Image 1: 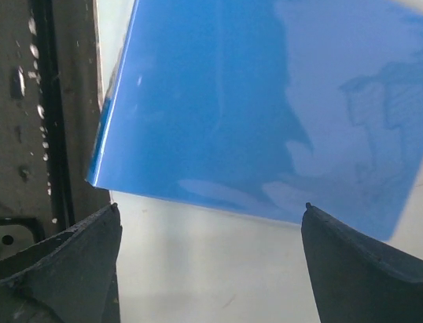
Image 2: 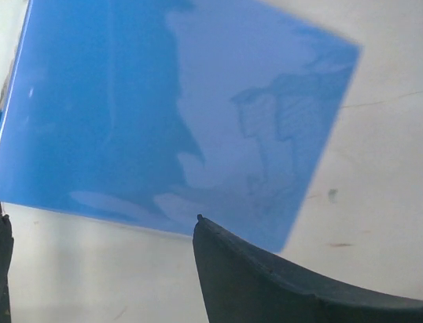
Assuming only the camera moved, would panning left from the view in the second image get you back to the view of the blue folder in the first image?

yes

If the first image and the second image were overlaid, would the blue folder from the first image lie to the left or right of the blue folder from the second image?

right

